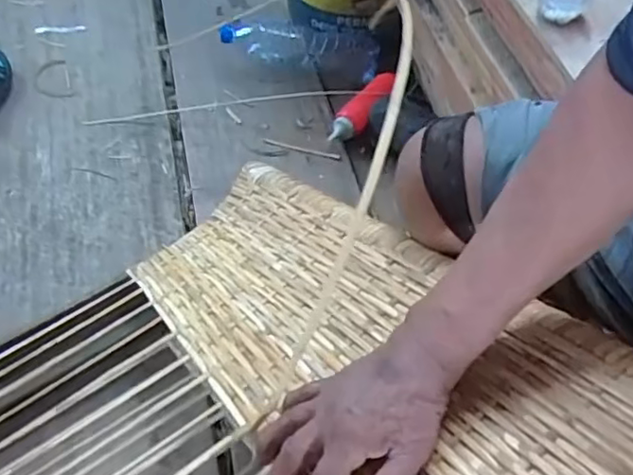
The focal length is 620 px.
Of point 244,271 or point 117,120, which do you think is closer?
point 244,271

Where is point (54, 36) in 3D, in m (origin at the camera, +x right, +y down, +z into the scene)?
(-0.505, -0.387, 1.166)

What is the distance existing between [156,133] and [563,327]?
0.780 meters

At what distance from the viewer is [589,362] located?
406mm

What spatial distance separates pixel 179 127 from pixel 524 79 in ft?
1.897

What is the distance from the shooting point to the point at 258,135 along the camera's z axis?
1.015 metres

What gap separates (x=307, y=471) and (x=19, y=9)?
115.1 centimetres

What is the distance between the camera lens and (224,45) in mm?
1047

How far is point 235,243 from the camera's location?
0.719 m

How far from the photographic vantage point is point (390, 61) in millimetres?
1118

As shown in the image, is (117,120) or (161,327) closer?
(161,327)

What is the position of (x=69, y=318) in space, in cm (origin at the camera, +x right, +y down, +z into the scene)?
(-29.5, 9.6, 73.0)

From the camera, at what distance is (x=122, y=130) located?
1.031m

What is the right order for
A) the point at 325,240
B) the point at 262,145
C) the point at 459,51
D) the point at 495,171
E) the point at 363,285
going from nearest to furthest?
the point at 495,171 → the point at 363,285 → the point at 325,240 → the point at 459,51 → the point at 262,145

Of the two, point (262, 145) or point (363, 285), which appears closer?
point (363, 285)

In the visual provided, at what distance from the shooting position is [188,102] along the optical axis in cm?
109.0

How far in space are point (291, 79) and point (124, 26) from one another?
37.5 cm

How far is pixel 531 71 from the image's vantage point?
2.370 feet

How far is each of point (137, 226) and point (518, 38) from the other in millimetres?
589

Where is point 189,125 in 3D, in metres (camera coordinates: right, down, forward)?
(-0.214, -0.189, 1.031)

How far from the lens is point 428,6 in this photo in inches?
35.41

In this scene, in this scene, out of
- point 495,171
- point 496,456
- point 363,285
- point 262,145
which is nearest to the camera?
point 496,456

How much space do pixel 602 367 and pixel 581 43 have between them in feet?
1.348
